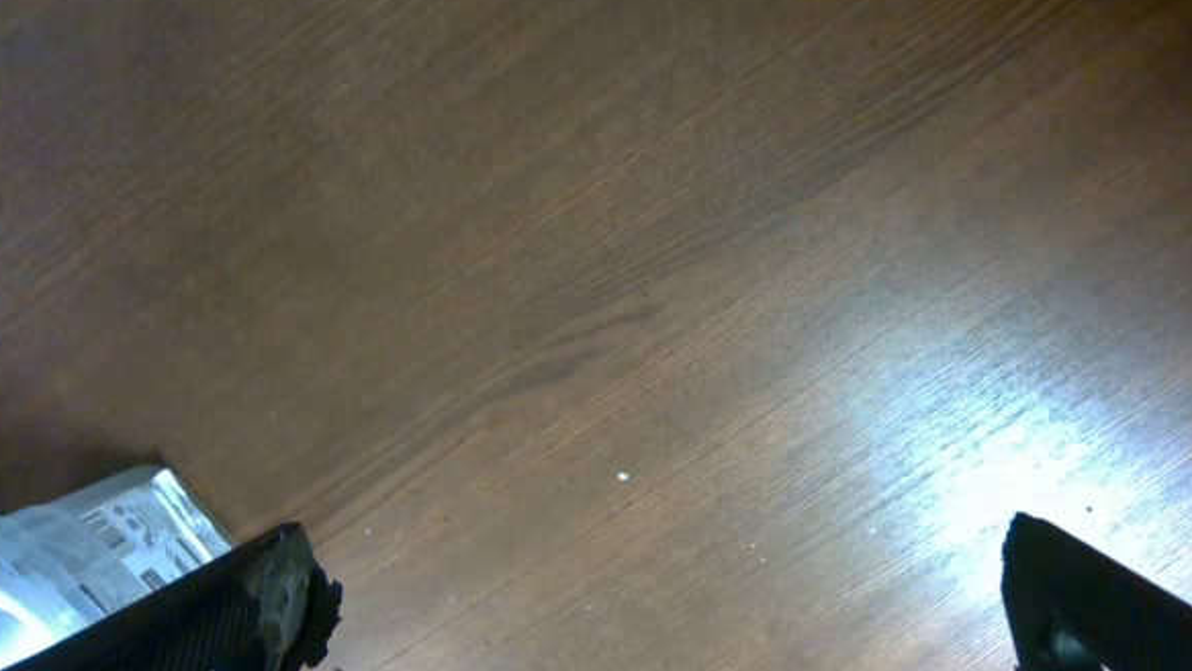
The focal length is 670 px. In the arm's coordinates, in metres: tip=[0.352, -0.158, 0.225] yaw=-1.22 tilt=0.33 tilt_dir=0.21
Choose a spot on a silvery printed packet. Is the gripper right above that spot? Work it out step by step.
Silvery printed packet: at (88, 543)
Spot straight below the gripper: (613, 341)
Offset right in the image ≈ -0.206 m
Offset up in the image ≈ -0.071 m
Image right, in the arm's axes = (cos(yaw), sin(yaw)) = (cos(-1.22), sin(-1.22)) = (0.344, -0.939)
Image up, in the arm's axes = (-sin(yaw), cos(yaw)) = (0.939, 0.344)
Move = offset right × image right + offset up × image up = -0.206 × (0.344, -0.939) + (-0.071) × (0.939, 0.344) = (-0.138, 0.169) m
New position = tip + move = (0.352, -0.158) + (-0.138, 0.169) = (0.214, 0.011) m
Length of the move = √((-0.138)² + 0.169²) = 0.218 m
Lined up (within 0.02 m)? 0.218 ≥ 0.02, so no
